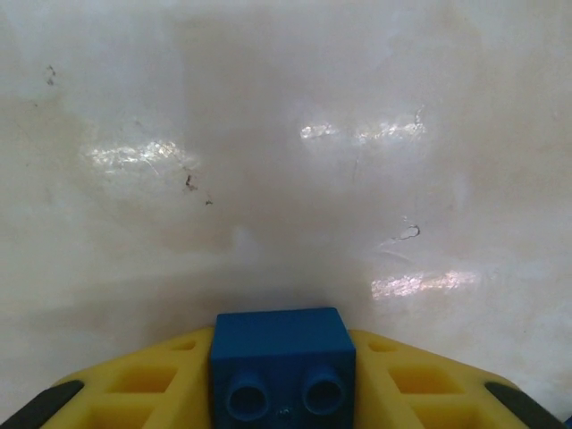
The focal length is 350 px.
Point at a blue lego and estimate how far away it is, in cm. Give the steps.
Location: (282, 365)
Edge pixels: (210, 368), (354, 368)
Apparent span = 354 - 210 = 144 px
Physical span ~ 3.1 cm
Distance from the camera = focal length * physical span / apparent span = 350 * 3.1 / 144 = 7.5 cm
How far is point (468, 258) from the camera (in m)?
0.097
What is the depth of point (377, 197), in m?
0.090
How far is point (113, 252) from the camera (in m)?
0.085
